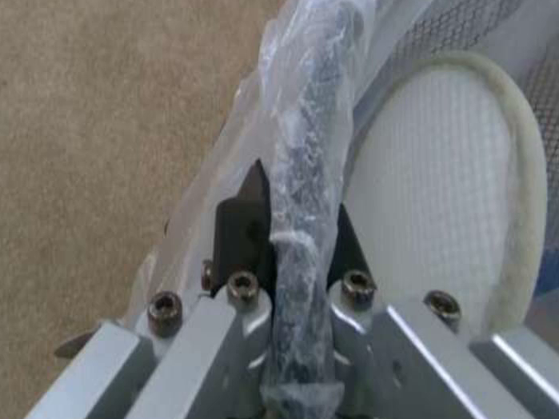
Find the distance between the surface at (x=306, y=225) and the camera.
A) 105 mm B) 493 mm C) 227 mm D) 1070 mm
A
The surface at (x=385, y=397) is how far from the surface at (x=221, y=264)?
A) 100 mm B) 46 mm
B
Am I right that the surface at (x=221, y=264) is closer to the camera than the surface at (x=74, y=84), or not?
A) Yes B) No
A
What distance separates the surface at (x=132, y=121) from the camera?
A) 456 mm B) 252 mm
A
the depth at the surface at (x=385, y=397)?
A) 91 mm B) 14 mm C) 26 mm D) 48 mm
A
